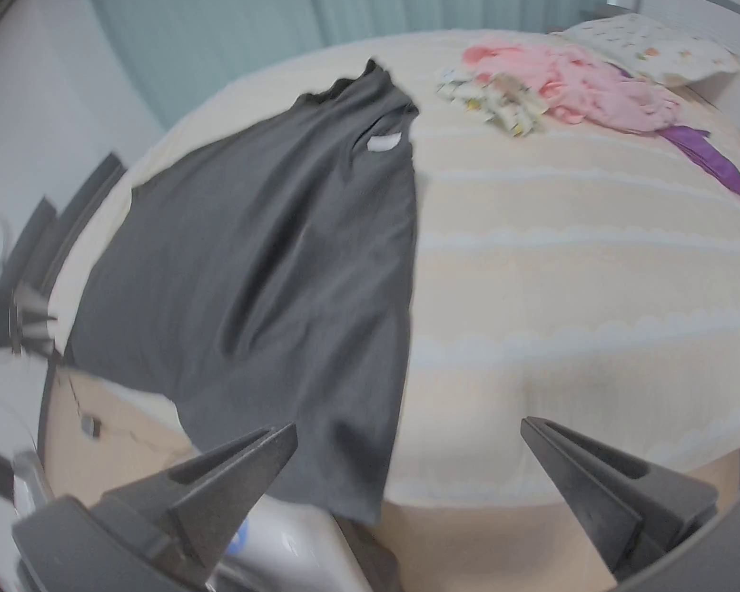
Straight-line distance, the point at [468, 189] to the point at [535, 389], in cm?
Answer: ~15.5 cm
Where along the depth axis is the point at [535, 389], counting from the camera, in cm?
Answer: ~10.3 cm
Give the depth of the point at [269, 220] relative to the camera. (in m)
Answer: ~0.207 m
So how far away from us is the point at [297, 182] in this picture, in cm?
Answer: ~22.0 cm
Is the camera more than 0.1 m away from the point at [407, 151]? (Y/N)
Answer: Y
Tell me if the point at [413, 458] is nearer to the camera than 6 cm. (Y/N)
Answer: N
